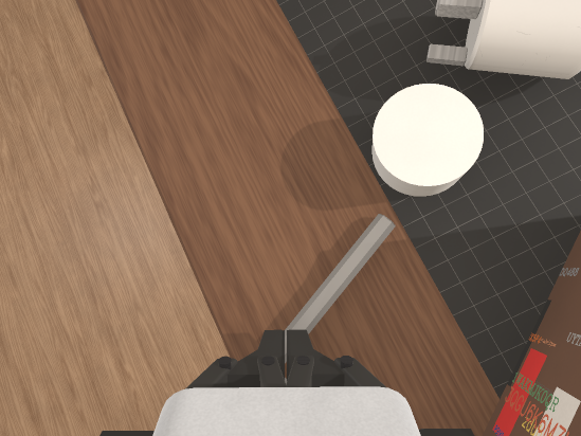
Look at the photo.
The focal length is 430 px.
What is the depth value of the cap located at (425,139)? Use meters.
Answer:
Around 0.167 meters
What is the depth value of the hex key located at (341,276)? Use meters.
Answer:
Around 0.182 meters
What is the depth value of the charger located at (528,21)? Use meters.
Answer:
Around 0.154 meters
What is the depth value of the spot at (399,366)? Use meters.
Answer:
Around 0.181 meters
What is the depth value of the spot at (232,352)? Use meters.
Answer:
Around 0.194 meters
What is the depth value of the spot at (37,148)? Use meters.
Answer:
Around 1.085 meters
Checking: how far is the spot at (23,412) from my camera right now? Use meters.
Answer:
Around 1.002 meters
